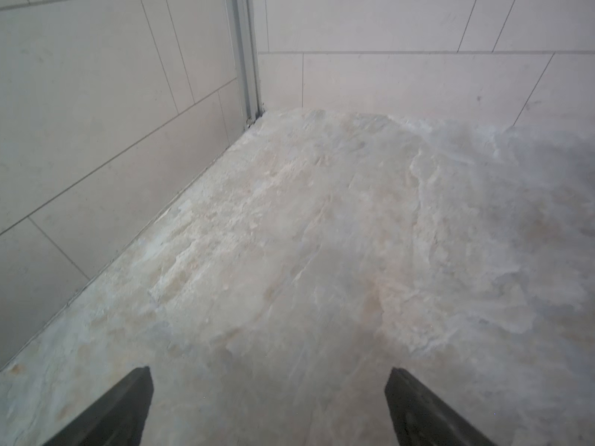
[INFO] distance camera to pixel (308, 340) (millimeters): 166
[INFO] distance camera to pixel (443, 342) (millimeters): 166
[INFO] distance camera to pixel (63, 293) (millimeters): 216
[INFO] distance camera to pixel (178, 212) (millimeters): 267
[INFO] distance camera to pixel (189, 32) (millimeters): 304
